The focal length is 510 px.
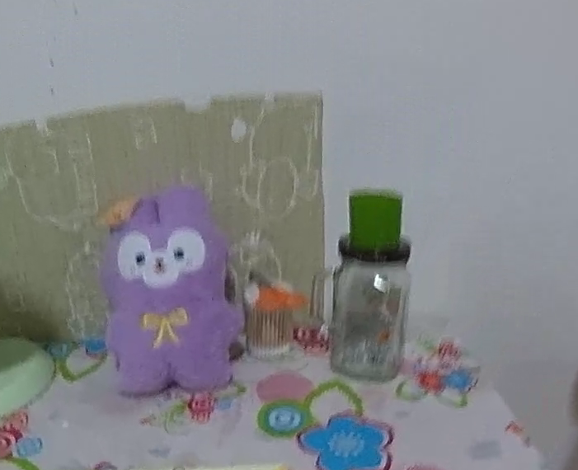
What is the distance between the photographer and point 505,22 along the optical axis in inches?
22.16

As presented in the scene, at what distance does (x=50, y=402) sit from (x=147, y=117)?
13.01 inches

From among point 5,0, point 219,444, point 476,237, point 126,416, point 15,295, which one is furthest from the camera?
point 476,237

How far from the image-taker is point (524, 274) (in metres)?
0.658

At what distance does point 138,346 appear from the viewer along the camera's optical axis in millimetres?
470

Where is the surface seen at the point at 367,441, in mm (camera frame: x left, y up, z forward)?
(-72, -175, 412)

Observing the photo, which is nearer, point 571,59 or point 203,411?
point 203,411

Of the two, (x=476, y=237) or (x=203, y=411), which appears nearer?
(x=203, y=411)

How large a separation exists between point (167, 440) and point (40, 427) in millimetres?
133

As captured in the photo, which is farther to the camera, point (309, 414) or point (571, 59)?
point (571, 59)

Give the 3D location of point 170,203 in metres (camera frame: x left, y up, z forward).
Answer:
(0.128, 0.037, 0.548)

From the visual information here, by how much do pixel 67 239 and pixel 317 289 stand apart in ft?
1.021

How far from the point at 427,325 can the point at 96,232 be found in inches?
16.78

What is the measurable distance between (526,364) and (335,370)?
0.363 metres

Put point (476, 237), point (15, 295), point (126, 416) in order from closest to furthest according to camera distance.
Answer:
point (126, 416)
point (15, 295)
point (476, 237)

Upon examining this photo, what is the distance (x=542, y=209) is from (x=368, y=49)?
307 mm

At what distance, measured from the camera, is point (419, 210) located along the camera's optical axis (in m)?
0.618

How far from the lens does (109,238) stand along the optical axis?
0.529m

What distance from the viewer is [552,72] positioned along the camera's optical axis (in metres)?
0.585

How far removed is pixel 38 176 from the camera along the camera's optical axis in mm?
548

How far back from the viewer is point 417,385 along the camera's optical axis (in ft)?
1.629

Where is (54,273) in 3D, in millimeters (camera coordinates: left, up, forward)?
(287, -38, 579)

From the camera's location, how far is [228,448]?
40.1 cm
